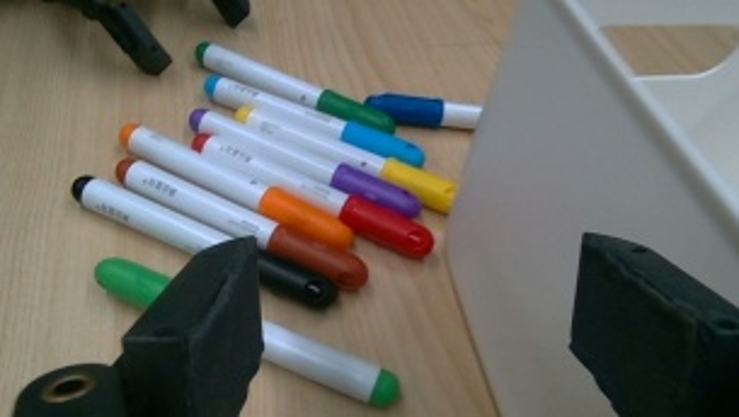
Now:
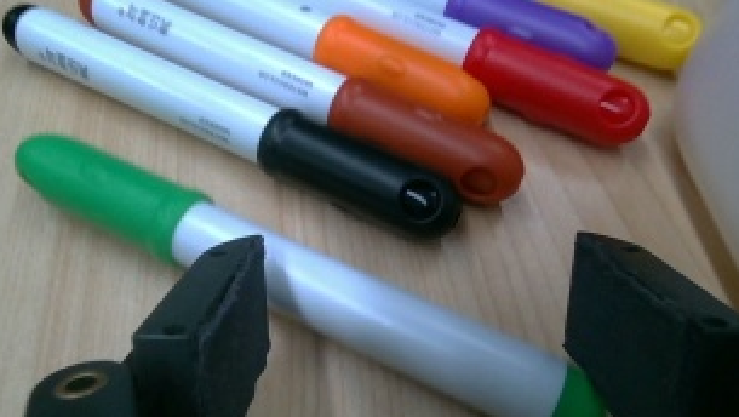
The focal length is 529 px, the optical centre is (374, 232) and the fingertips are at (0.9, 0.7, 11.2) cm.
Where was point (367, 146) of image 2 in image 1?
[287, 262]
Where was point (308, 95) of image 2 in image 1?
[257, 234]
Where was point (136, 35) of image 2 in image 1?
[155, 195]
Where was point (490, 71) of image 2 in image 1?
[353, 219]
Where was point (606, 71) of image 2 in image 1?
[413, 219]
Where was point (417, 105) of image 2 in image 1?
[314, 239]
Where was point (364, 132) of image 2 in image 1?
[286, 254]
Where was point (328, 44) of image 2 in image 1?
[266, 204]
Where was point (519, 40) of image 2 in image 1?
[370, 201]
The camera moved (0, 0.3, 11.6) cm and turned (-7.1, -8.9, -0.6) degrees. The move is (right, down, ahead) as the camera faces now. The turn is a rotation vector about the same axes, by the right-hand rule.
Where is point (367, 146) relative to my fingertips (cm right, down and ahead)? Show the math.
In image 1: (287, 262)
Lens distortion: small
Without the rotation = (287, 262) rotated by (7.1, 8.9, 0.6) degrees = (370, 196)
Shift in y = 196 − 146 = 50 px
Pixels from centre = 196 − 232 = -36 px
Depth = (focal length × move down − pixels from centre × move ahead) ÷ shift = (529 × 0.3 − (-36) × 11.6) ÷ 50 = (158.7 − (-417.6)) ÷ 50 = 576.3 ÷ 50 = 11.5 cm
Right of the camera = (x − centre x) × depth ÷ focal length = (367 − 374) × 11.5 ÷ 529 = -0.2 cm
Down from the camera = (y − centre y) × depth ÷ focal length = (146 − 232) × 11.5 ÷ 529 = -1.9 cm
Offset = (right, down, depth) − fingertips = (-0.2, -1.9, 11.5) − (0.9, 0.7, 11.2) = (-1.1, -2.6, 0.3) cm
Between the fingers? no
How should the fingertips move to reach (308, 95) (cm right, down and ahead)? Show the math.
In image 1: (257, 234)
Lens distortion: small
Without the rotation = (257, 234) rotated by (7.1, 8.9, 0.6) degrees = (341, 168)
Shift in y = 168 − 95 = 73 px
Pixels from centre = 168 − 232 = -64 px
Depth = (focal length × move down − pixels from centre × move ahead) ÷ shift = (529 × 0.3 − (-64) × 11.6) ÷ 73 = (158.7 − (-742.4)) ÷ 73 = 901.1 ÷ 73 = 12.3 cm
Right of the camera = (x − centre x) × depth ÷ focal length = (308 − 374) × 12.3 ÷ 529 = -1.5 cm
Down from the camera = (y − centre y) × depth ÷ focal length = (95 − 232) × 12.3 ÷ 529 = -3.2 cm
Offset = (right, down, depth) − fingertips = (-1.5, -3.2, 12.3) − (0.9, 0.7, 11.2) = (-2.4, -3.9, 1.1) cm
Between the fingers? no
